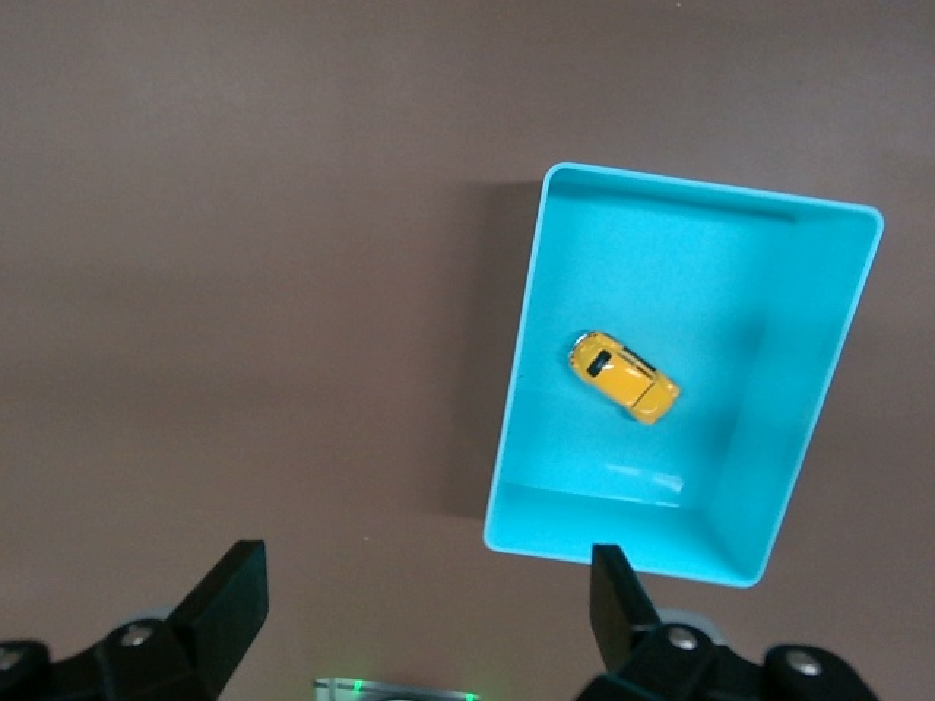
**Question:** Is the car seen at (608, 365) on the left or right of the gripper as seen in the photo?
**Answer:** right

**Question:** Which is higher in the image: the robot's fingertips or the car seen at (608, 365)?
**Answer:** the car seen at (608, 365)

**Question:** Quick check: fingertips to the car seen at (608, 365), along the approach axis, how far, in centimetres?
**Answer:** 33.4 centimetres

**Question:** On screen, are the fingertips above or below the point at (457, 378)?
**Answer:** below

